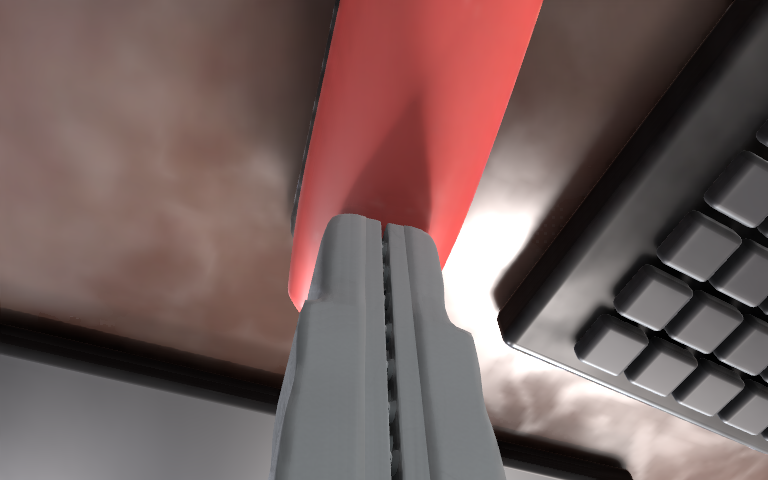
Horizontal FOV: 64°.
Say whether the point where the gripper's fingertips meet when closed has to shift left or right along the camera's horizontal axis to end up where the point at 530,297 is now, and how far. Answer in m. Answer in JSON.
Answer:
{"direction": "right", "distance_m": 0.047}

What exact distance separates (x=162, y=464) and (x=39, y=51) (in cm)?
13.9

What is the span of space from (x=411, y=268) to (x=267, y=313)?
0.324 ft

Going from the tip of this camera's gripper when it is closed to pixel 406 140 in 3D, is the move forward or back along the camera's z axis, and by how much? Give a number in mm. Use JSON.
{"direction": "back", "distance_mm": 31}

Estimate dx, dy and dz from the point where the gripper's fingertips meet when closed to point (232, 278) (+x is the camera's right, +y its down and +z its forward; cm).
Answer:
(-4.4, 1.6, 4.4)

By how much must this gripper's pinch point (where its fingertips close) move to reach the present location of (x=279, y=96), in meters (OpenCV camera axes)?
(-0.025, -0.034, 0.016)

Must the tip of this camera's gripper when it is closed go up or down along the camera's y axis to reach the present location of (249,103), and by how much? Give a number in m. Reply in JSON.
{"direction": "up", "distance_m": 0.032}

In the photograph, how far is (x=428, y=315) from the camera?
0.098 meters

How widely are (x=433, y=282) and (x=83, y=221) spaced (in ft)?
0.394

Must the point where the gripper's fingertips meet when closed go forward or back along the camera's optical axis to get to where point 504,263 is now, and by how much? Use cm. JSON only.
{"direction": "forward", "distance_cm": 4.4}

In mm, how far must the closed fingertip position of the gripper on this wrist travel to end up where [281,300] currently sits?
62

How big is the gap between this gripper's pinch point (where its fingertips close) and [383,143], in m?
0.034

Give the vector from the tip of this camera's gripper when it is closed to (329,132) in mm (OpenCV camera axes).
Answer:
(-7, -16, -29)

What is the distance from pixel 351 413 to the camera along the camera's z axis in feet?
0.248

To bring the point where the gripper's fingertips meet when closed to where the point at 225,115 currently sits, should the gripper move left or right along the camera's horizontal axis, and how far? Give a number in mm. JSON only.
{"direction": "left", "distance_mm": 39}

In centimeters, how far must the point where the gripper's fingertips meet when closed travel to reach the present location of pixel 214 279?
6.8

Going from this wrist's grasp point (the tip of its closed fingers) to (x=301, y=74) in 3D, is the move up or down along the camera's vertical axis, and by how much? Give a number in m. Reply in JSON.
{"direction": "up", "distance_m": 0.039}

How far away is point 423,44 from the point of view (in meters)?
0.107

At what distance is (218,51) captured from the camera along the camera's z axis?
156 mm

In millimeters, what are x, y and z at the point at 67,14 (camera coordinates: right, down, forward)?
(-78, -55, 151)
